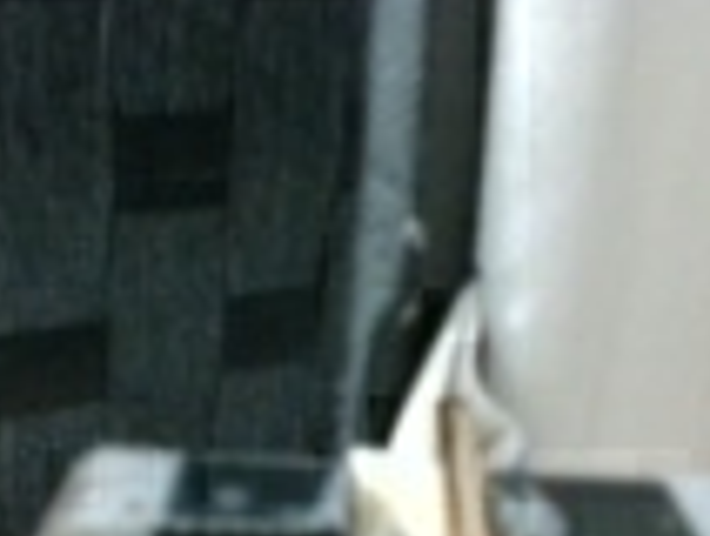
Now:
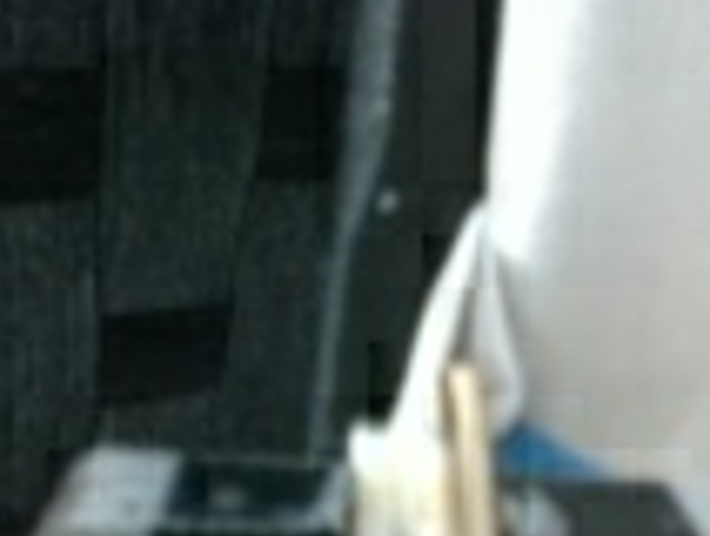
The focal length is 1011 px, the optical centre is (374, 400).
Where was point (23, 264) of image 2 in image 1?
out of view
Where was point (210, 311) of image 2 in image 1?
[90, 329]
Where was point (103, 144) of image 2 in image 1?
out of view
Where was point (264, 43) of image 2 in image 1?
[107, 95]
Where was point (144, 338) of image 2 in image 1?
[30, 355]
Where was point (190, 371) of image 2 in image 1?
[78, 384]
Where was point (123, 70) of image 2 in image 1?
out of view
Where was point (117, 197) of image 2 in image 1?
out of view
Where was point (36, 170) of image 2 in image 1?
out of view
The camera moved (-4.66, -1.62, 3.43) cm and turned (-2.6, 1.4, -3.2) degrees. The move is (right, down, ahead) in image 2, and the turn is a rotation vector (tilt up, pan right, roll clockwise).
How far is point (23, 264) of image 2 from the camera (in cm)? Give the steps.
In image 1: out of view, so can't triangulate
Depth by eye ≈ 23.0 cm
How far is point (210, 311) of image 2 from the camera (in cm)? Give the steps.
In image 1: (90, 329)
Lens distortion: small
Corrected for the turn = (90, 329) rotated by (2.6, -1.4, 3.2) degrees = (68, 265)
Shift in x = 68 − 210 = -142 px
Pixels from centre = 68 − 374 = -306 px
Depth = (focal length × move right − pixels from centre × move ahead) ÷ shift = (1011 × (-4.66) − (-306) × 3.43) ÷ (-142) = (-4711.26 − (-1049.58)) ÷ (-142) = -3661.68 ÷ (-142) = 25.8 cm
